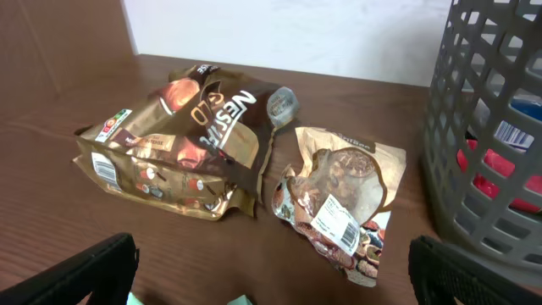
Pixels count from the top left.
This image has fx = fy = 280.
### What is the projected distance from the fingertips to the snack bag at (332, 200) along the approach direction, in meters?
The snack bag at (332, 200) is 0.157 meters ahead.

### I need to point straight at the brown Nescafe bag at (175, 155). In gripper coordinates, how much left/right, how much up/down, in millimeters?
Move 95 millimeters to the left and 49 millimeters down.

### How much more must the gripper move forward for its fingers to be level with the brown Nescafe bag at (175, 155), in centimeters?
I'd say 17.1 centimeters.

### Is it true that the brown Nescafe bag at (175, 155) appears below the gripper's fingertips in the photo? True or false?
False.

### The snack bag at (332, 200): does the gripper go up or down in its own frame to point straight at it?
To aim directly at the snack bag at (332, 200), the end effector must shift, in its own frame, down.

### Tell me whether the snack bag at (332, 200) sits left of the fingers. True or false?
false

